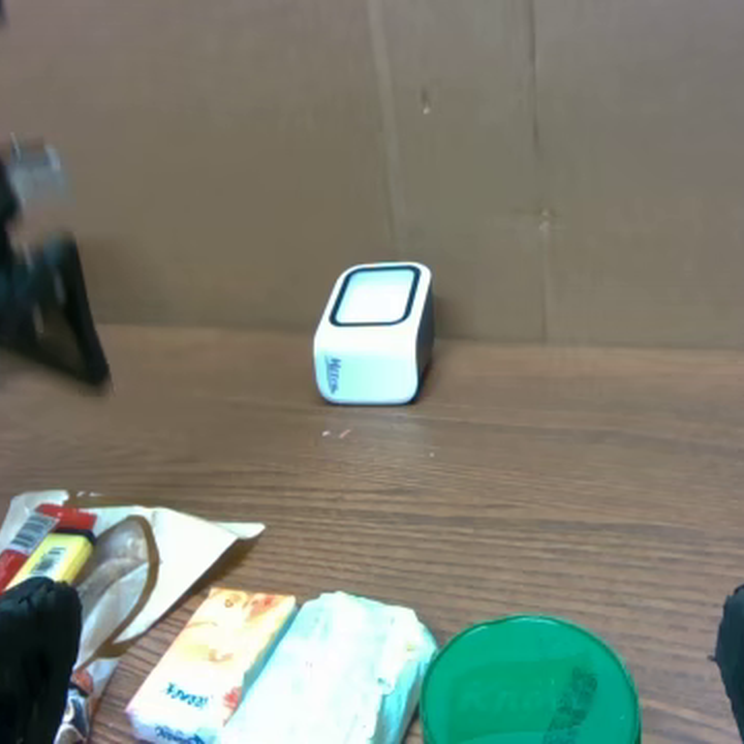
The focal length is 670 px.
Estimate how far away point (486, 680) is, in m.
0.208
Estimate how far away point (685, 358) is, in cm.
57.5
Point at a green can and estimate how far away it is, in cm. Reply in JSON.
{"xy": [528, 683], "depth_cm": 20.5}
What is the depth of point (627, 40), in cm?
50.9
